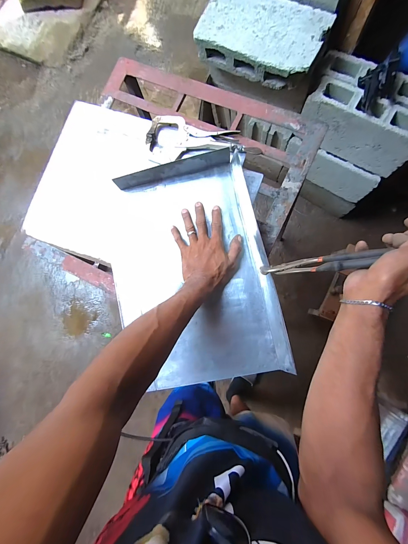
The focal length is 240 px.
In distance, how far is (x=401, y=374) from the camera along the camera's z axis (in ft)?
4.081

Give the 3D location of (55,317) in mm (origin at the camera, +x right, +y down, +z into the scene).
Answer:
(-914, 283, 1453)

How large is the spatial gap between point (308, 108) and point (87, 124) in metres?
0.721

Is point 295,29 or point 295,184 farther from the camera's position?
point 295,29

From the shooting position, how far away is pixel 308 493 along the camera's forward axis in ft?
1.003

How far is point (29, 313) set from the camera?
58.59 inches

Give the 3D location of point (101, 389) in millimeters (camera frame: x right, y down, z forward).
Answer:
(-104, 119, 241)

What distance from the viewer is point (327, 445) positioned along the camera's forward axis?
299 mm

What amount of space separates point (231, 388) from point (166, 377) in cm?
90.0

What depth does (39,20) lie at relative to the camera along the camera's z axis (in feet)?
5.482

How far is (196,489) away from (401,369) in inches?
57.84

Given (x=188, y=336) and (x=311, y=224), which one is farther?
(x=311, y=224)

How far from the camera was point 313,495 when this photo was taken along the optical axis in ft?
0.983

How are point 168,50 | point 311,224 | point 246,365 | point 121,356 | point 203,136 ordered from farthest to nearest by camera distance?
point 168,50 → point 311,224 → point 203,136 → point 246,365 → point 121,356

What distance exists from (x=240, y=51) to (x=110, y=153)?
1.846 ft

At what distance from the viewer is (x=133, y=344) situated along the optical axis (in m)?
0.291

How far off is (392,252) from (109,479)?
1.081m

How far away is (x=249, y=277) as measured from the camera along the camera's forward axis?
19.29 inches

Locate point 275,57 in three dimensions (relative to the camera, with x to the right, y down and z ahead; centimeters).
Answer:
(21.8, -65.4, 71.8)

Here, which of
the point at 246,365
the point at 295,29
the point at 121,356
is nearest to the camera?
the point at 121,356

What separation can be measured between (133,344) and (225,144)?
0.456 meters

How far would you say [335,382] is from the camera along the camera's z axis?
0.306 metres

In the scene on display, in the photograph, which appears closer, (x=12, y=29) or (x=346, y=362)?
(x=346, y=362)
